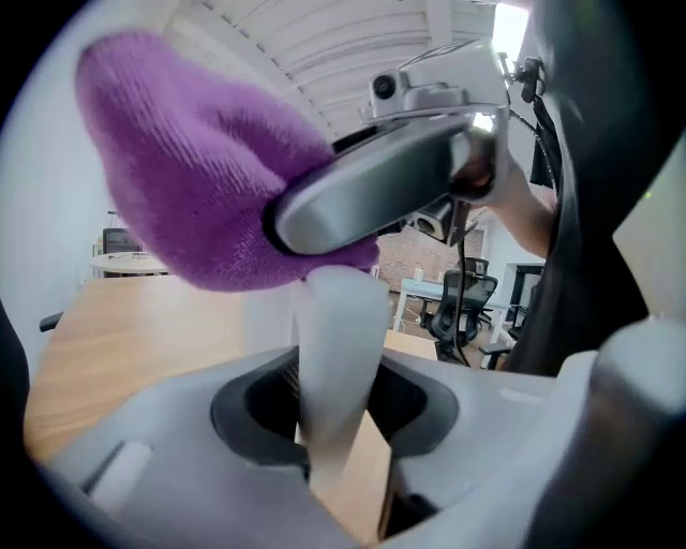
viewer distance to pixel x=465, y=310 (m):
1.23
